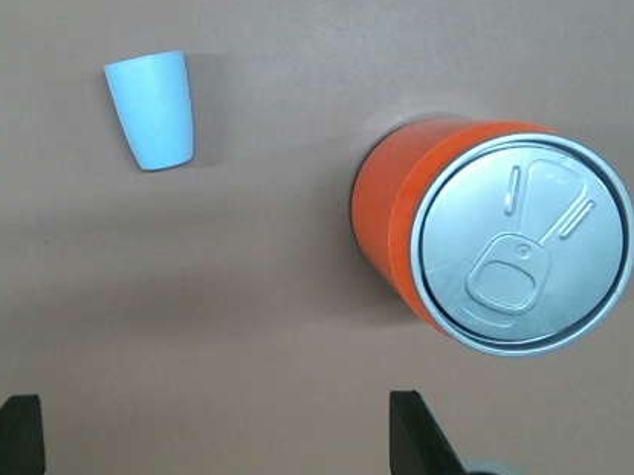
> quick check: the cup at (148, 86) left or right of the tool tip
Left
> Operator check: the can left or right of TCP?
Right
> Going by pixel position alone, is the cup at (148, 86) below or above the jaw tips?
Above
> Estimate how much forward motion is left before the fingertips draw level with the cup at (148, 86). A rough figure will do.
0.40 metres
